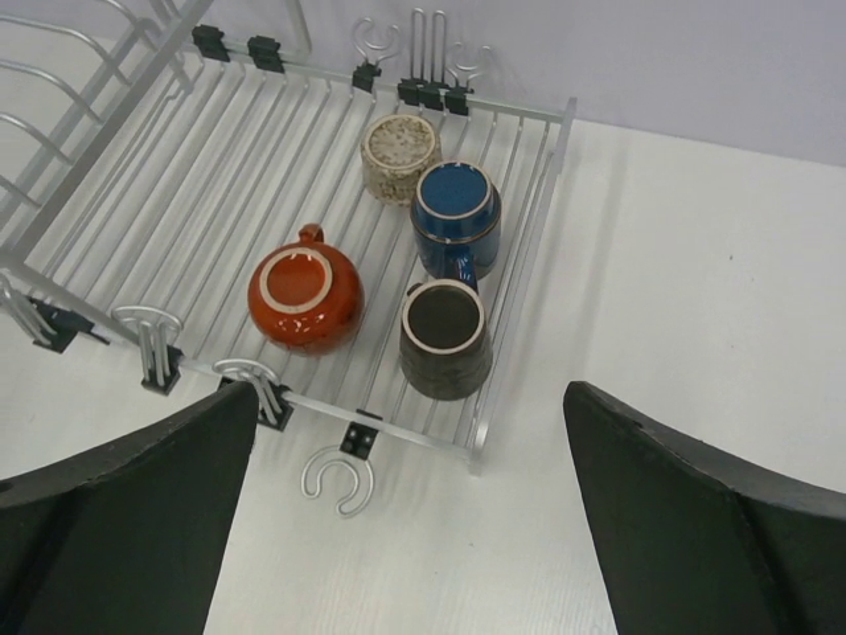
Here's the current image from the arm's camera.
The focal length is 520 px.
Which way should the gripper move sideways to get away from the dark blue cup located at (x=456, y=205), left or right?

left

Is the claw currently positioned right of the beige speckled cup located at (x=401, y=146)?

Yes.

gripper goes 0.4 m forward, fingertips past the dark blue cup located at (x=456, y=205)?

Yes.

